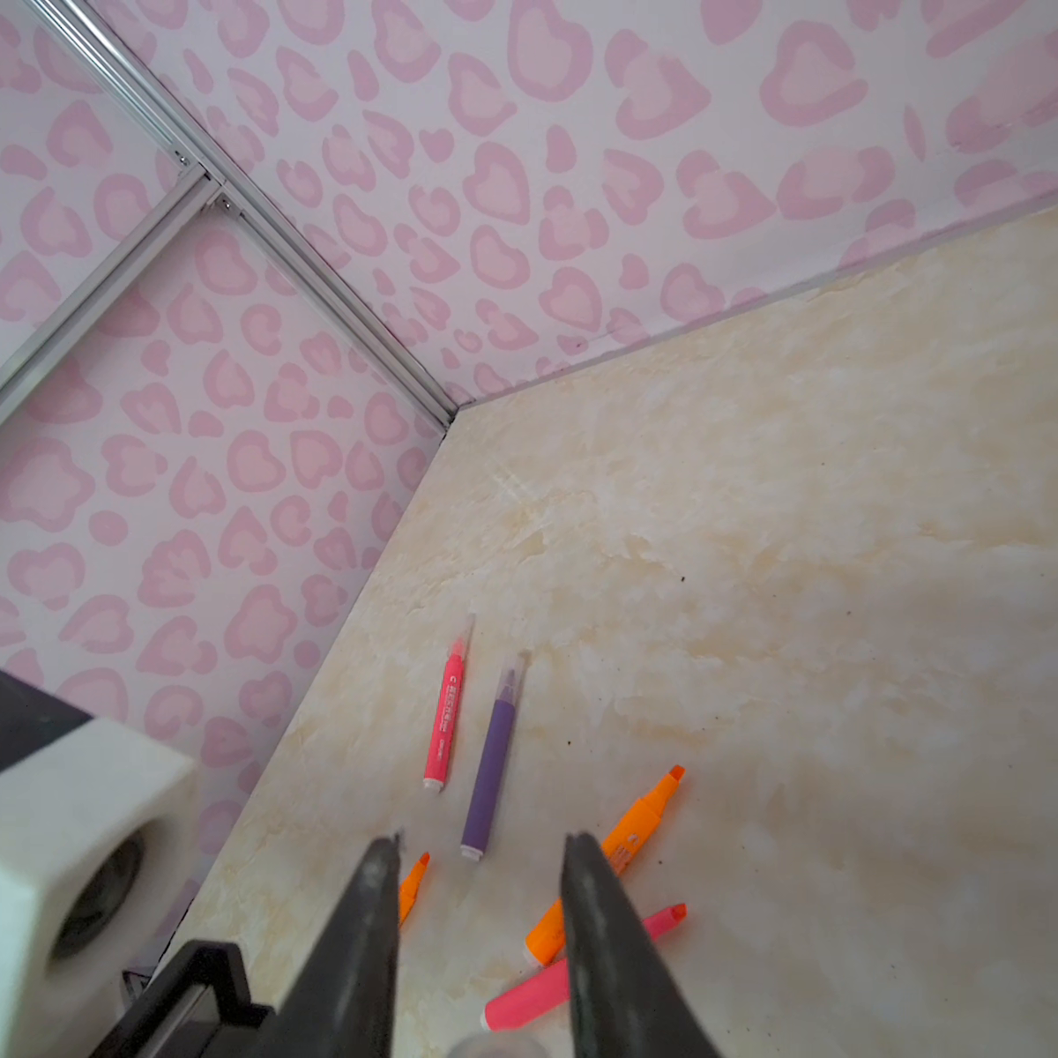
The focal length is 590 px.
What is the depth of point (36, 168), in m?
0.602
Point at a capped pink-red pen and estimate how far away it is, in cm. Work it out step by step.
Position in the image: (447, 724)
Opposite edges: (434, 785), (463, 629)
Size in pixels = sqrt((463 - 434)^2 + (785 - 629)^2) = 159 px
Actual size ≈ 12.5 cm
Distance from the camera = focal length * actual size / size in pixels = 590 * 12.5 / 159 = 46.4 cm
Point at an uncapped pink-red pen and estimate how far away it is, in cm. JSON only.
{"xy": [537, 999], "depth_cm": 29.3}
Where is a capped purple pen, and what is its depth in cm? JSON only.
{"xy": [488, 765], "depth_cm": 40.2}
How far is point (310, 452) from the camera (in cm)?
77.6
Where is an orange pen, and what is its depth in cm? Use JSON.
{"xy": [638, 821], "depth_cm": 30.8}
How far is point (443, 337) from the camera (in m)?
0.775
